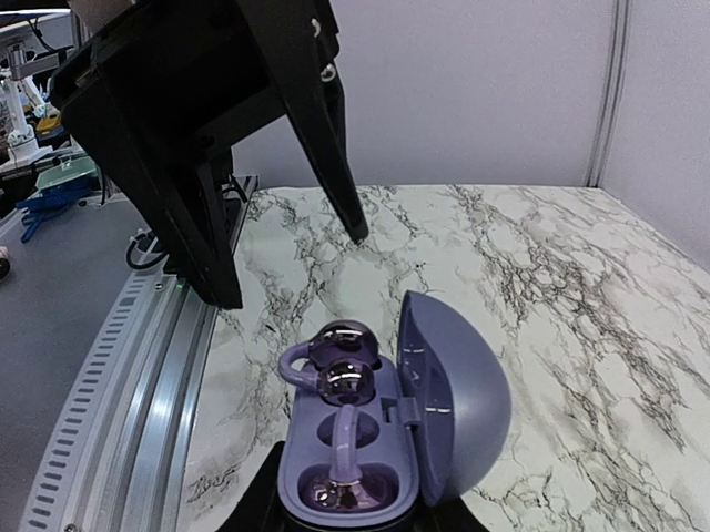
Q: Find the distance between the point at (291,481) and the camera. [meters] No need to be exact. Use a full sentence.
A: Along the camera's viewing axis, the point at (291,481) is 0.06 meters out.
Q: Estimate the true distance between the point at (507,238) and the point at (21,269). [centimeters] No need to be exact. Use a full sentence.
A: Measured in 3D, the distance from the point at (507,238) to the point at (21,269) is 70 centimeters.
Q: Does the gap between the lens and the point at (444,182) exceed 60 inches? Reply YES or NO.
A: NO
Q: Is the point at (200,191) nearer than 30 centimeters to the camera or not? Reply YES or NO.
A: YES
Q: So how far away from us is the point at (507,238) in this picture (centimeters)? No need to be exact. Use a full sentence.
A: Relative to the camera, the point at (507,238) sits at a depth of 49 centimeters.
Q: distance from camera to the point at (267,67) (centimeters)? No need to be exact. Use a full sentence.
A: Measured from the camera, the point at (267,67) is 9 centimeters away.
